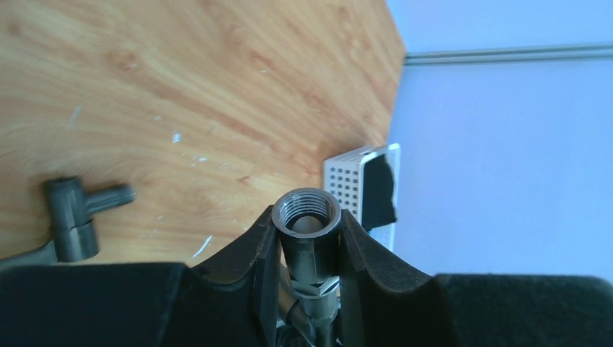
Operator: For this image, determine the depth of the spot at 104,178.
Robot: Roughly 275 mm.
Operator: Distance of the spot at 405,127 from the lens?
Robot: The depth is 932 mm.
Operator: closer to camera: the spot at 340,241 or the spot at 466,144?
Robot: The spot at 340,241 is closest.
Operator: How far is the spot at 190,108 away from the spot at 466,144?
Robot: Close to 744 mm.
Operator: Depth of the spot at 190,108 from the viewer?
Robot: About 338 mm.
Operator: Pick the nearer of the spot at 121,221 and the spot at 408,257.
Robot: The spot at 121,221.
